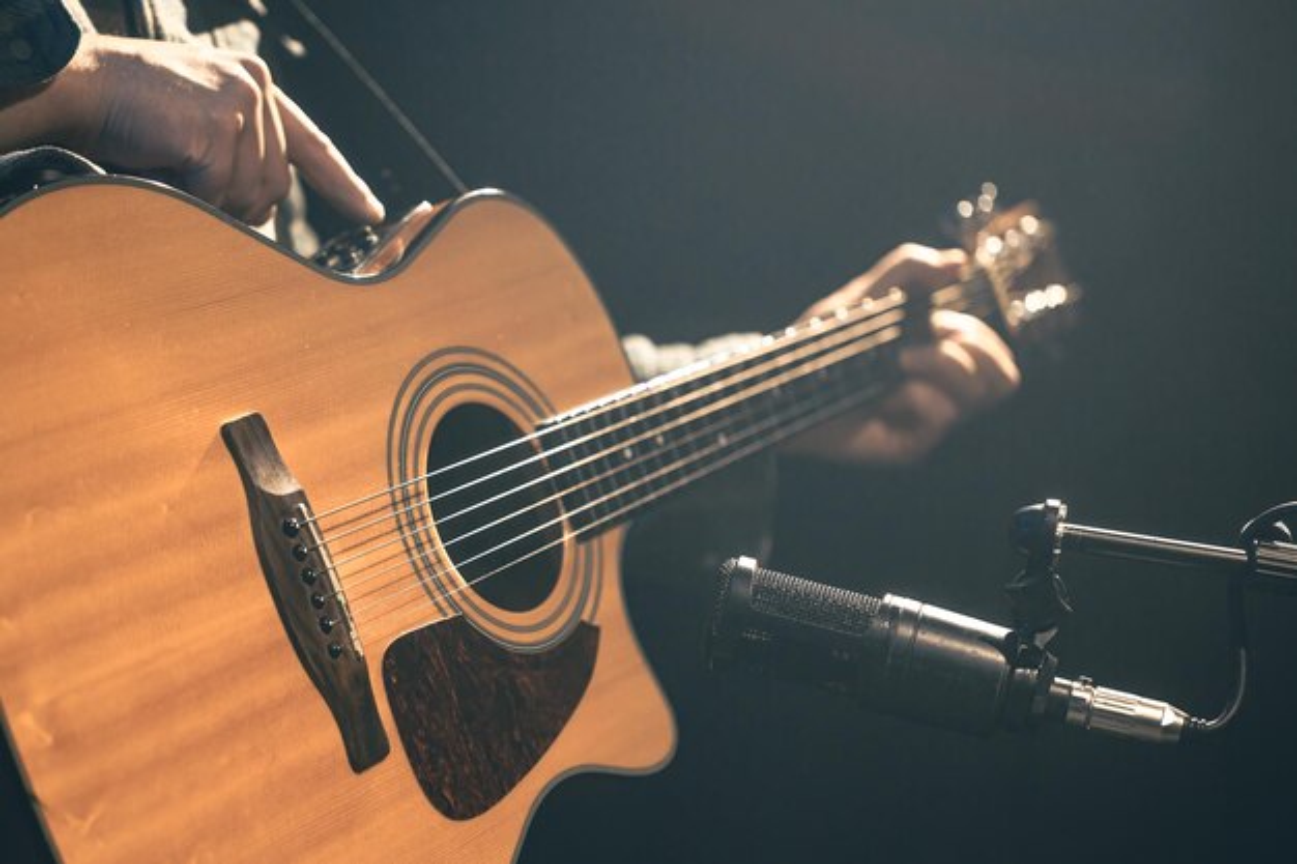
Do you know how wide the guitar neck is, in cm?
6 cm
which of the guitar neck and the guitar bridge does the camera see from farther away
the guitar neck
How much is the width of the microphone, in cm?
5 cm
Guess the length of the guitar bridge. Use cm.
15 cm
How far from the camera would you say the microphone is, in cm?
65 cm
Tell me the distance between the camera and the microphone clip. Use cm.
65 cm
